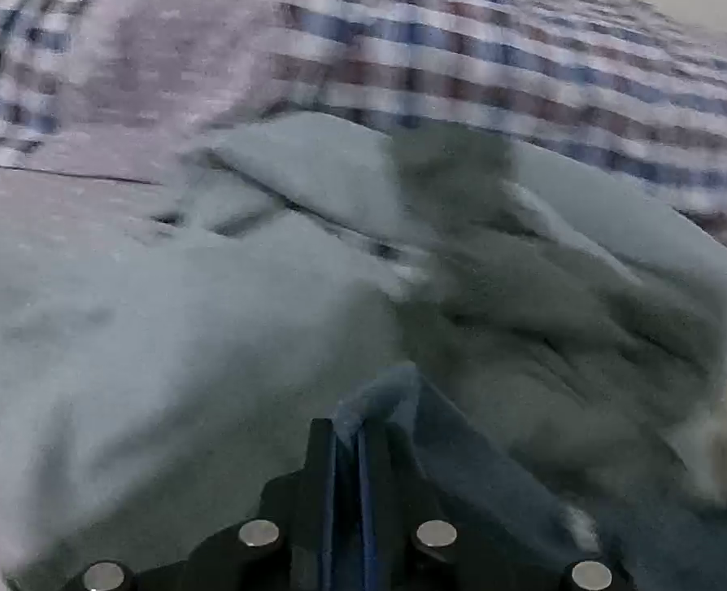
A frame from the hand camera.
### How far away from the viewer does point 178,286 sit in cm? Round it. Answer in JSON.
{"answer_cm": 28}

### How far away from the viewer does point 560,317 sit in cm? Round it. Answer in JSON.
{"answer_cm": 28}

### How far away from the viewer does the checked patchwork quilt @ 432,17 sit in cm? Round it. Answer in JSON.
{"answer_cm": 43}

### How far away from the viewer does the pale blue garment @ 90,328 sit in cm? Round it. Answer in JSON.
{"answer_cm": 27}

